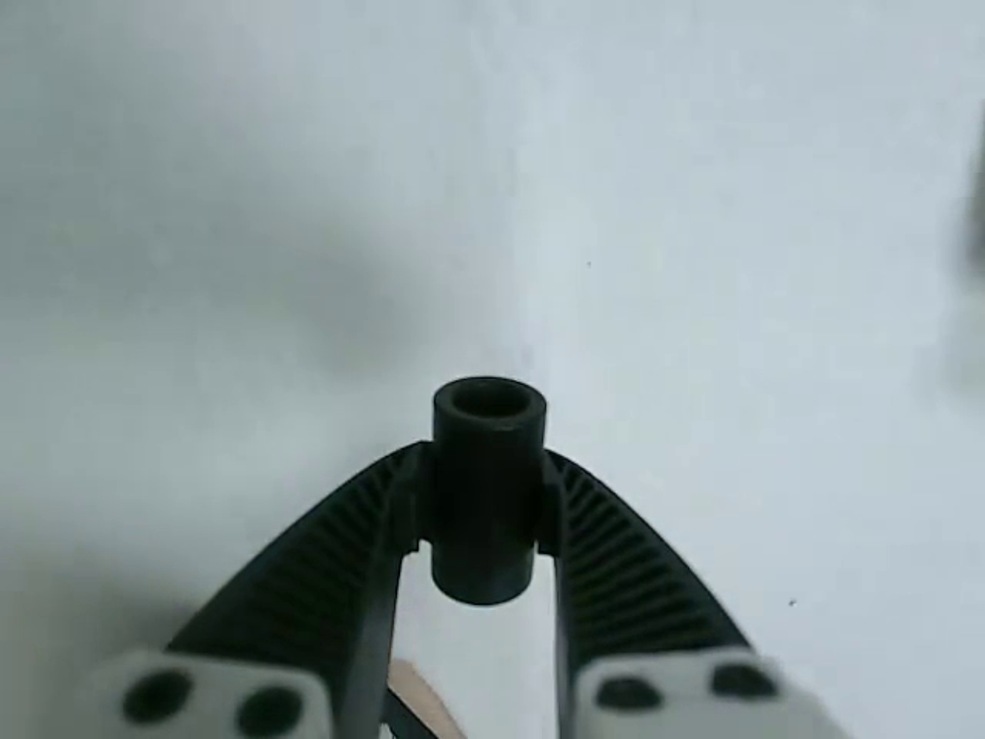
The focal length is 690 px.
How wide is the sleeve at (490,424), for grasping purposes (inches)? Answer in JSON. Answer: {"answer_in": 0.8}
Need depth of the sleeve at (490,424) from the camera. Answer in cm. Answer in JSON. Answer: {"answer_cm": 11.9}
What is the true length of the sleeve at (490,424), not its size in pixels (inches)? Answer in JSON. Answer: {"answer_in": 1.7}
